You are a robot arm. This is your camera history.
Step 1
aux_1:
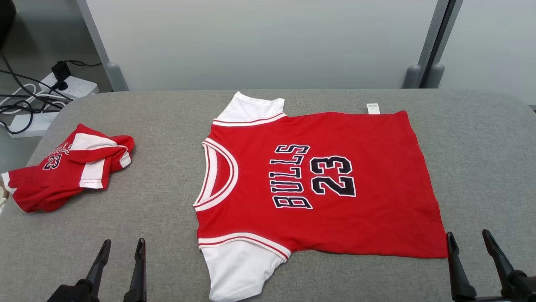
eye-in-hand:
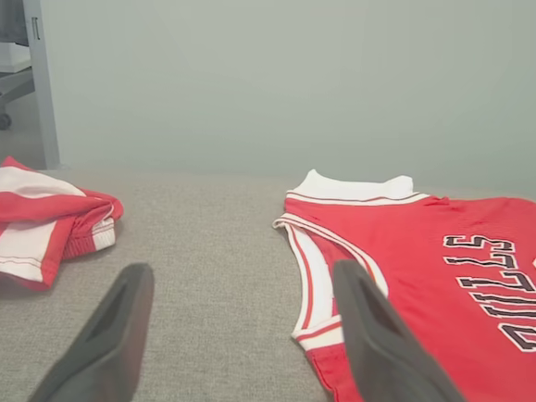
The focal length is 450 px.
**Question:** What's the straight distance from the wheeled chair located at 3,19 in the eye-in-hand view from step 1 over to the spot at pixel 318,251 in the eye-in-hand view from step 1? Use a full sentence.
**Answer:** Between the wheeled chair located at 3,19 in the eye-in-hand view from step 1 and the spot at pixel 318,251 in the eye-in-hand view from step 1, the distance is 76.8 in.

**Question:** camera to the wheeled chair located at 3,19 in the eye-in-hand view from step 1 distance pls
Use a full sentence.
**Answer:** The distance between the lens and the wheeled chair located at 3,19 in the eye-in-hand view from step 1 is 71.3 in.

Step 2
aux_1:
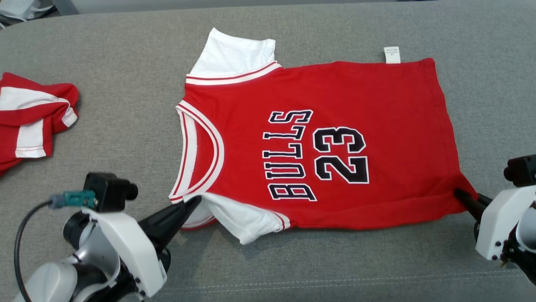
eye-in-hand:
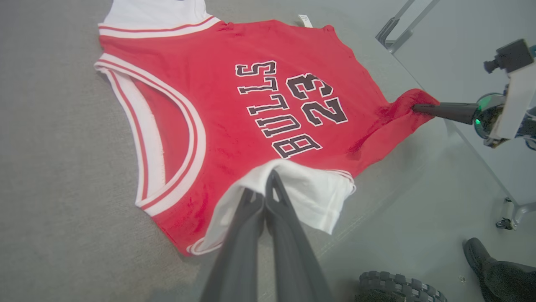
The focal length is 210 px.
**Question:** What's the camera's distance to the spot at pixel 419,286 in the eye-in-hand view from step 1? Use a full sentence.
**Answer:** The estimated depth of the spot at pixel 419,286 in the eye-in-hand view from step 1 from the camera is 13.6 in.

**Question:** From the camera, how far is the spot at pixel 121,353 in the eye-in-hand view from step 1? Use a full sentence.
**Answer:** The camera is separated from the spot at pixel 121,353 in the eye-in-hand view from step 1 by 3.1 in.

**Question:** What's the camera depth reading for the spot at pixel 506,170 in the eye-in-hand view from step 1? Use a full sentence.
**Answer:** The spot at pixel 506,170 in the eye-in-hand view from step 1 sits 35.8 in from the camera.

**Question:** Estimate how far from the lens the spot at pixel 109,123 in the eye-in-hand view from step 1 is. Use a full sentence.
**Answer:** Relative to the camera, the spot at pixel 109,123 in the eye-in-hand view from step 1 sits at a depth of 33.9 in.

